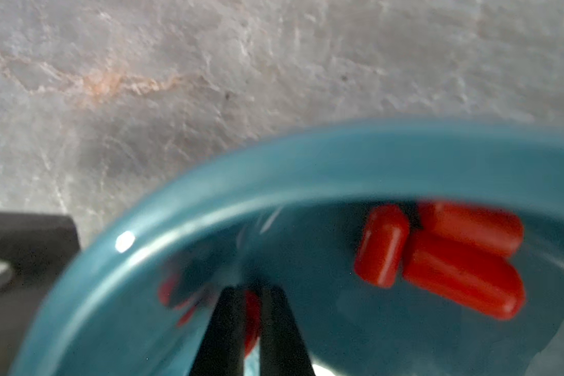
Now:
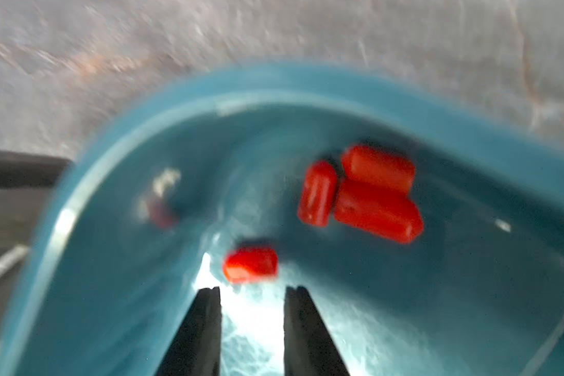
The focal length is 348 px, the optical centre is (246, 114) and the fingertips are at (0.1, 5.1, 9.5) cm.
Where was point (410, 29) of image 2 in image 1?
[531, 65]
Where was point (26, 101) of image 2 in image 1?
[24, 122]
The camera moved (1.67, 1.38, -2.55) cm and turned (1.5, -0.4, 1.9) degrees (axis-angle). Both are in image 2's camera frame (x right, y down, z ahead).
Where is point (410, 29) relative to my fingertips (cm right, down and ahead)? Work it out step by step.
In image 1: (531, 65)
Lens distortion: small
With the camera's turn undone = (531, 65) rotated by (-1.5, 0.4, -1.9) degrees = (532, 65)
Disparity in x = 532 - 410 = 122 px
Pixels from centre = 532 - 246 = 286 px
Depth = (focal length · move right - pixels from centre · move ahead) / disparity = (348 · 1.67 - 286 · (-2.55)) / 122 = (581.16 - (-729.3)) / 122 = 1310.46 / 122 = 10.7 cm
Right of the camera ≈ 5.0 cm
Down from the camera ≈ -2.4 cm
Offset = (right, down, depth) - fingertips = (5.0, -2.4, 10.7) - (0.1, 5.1, 9.5) = (4.9, -7.5, 1.2) cm
Between the fingers? no
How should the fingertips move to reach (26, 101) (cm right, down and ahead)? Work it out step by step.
In image 1: (24, 122)
Lens distortion: small
With the camera's turn undone = (24, 122) rotated by (-1.5, 0.4, -1.9) degrees = (28, 138)
Disparity in y = 138 - 101 = 37 px
Pixels from centre = 138 - 114 = 24 px
Depth = (focal length · move down - pixels from centre · move ahead) / disparity = (348 · 1.38 - 24 · (-2.55)) / 37 = (480.24 - (-61.2)) / 37 = 541.44 / 37 = 14.6 cm
Right of the camera = (x - centre x) · depth / focal length = (26 - 246) · 14.6 / 348 = -9.2 cm
Down from the camera = (y - centre y) · depth / focal length = (101 - 114) · 14.6 / 348 = -0.5 cm
Offset = (right, down, depth) - fingertips = (-9.2, -0.5, 14.6) - (0.1, 5.1, 9.5) = (-9.3, -5.6, 5.1) cm
Between the fingers? no
